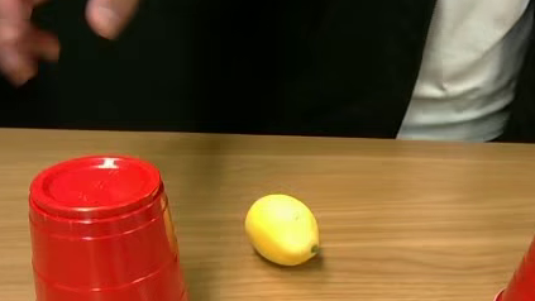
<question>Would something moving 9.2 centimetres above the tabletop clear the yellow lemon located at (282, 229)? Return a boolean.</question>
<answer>true</answer>
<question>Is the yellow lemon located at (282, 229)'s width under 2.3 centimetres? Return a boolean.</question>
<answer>false</answer>
